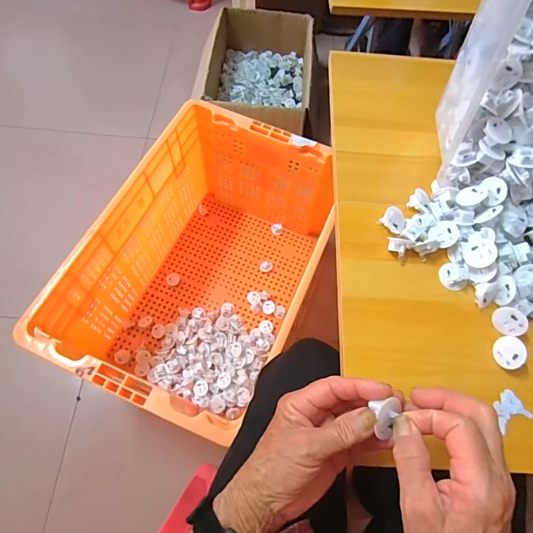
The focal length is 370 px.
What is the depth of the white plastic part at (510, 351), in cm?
38.0
